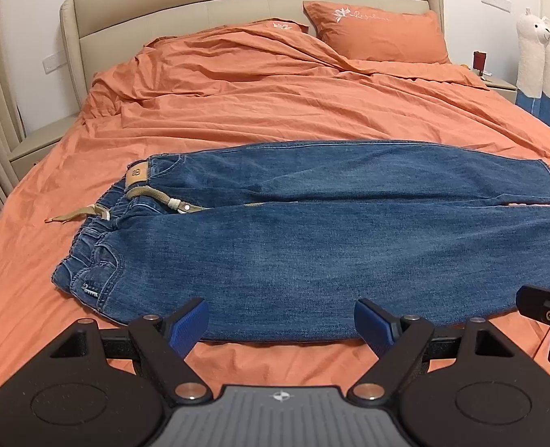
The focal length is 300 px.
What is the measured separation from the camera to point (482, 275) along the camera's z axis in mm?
298

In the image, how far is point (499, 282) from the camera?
28.6 cm

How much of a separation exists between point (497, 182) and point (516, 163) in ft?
0.511

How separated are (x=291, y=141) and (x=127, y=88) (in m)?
0.755

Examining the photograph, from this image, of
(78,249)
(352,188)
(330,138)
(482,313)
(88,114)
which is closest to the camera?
(482,313)

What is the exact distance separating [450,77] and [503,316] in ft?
3.513

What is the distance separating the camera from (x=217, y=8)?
3.509 ft

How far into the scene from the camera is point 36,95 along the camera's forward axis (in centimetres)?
116.0

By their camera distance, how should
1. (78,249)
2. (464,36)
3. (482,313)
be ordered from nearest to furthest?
(482,313) < (78,249) < (464,36)

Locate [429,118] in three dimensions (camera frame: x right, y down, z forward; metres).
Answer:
(0.391, -0.269, 0.661)

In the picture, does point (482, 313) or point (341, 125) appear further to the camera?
point (341, 125)

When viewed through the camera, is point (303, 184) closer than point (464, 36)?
Yes

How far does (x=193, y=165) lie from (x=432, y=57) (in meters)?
1.189

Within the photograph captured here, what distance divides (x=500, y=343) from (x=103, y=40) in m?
1.571

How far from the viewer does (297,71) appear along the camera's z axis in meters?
0.944

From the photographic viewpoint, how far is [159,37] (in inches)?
41.05

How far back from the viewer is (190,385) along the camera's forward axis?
0.200 feet

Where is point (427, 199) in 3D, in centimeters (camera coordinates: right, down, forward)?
(24.2, -3.9, 43.5)

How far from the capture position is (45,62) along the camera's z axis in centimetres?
106.7

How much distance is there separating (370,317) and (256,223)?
285mm

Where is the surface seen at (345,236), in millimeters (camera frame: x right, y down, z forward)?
(90, 16, 377)

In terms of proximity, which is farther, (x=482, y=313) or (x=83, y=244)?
(x=83, y=244)

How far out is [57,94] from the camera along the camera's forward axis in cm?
120.3
